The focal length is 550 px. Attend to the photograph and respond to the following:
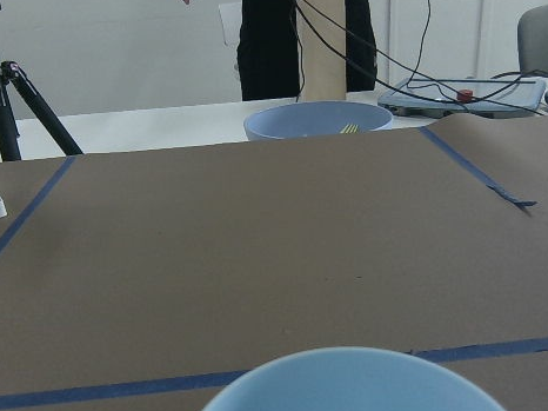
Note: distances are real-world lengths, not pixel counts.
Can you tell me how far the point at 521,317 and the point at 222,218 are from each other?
0.769 feet

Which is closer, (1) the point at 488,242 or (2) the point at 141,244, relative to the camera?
(1) the point at 488,242

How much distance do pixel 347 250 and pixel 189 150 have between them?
0.294m

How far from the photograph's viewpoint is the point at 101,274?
369 mm

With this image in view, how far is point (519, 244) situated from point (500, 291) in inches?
2.56

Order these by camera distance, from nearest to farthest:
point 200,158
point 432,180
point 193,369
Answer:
point 193,369 → point 432,180 → point 200,158

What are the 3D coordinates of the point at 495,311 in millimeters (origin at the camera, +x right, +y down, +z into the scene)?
(124, 59, 302)

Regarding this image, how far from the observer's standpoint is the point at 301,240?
1.303 feet

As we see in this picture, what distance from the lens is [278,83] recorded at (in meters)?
1.530

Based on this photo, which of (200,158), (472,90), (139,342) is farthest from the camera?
(472,90)

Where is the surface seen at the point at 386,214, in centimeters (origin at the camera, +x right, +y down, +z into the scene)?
(8.8, 0.7, 42.8)

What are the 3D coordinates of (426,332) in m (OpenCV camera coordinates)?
(0.082, 0.068, 0.290)

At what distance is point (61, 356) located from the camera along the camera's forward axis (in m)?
0.291

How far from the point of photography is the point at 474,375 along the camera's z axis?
257 millimetres

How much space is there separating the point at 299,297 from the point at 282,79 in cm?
126.0

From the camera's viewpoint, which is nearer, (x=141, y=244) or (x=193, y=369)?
(x=193, y=369)

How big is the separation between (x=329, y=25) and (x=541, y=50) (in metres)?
0.798

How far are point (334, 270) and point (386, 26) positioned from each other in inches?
90.65

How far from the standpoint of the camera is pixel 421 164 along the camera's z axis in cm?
52.5

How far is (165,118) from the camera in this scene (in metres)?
1.186

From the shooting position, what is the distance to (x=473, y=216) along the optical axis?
415 millimetres

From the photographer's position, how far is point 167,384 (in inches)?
10.43

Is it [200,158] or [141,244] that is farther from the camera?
[200,158]
